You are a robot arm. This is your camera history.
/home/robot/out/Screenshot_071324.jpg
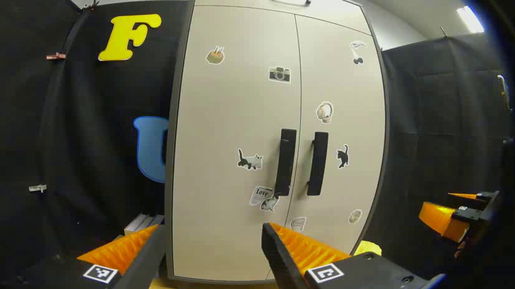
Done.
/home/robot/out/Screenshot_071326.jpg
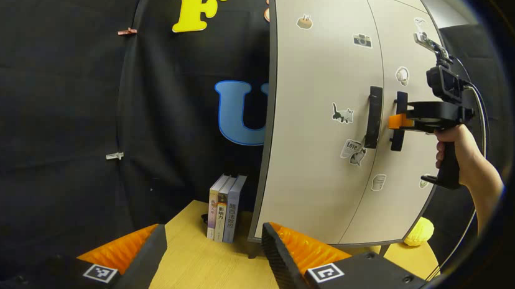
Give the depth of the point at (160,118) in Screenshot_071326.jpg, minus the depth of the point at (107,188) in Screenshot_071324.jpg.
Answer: 6.6 in.
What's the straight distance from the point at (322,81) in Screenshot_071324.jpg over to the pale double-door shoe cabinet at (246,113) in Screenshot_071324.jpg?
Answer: 8.2 in.
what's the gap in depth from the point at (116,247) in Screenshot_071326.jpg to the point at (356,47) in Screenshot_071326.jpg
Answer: 11.5 in.
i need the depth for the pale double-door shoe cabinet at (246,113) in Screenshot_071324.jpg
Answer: 15.8 in.
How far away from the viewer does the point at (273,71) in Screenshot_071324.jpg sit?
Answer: 16.1 in.
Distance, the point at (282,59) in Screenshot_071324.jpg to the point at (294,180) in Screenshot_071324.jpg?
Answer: 11.9 in.
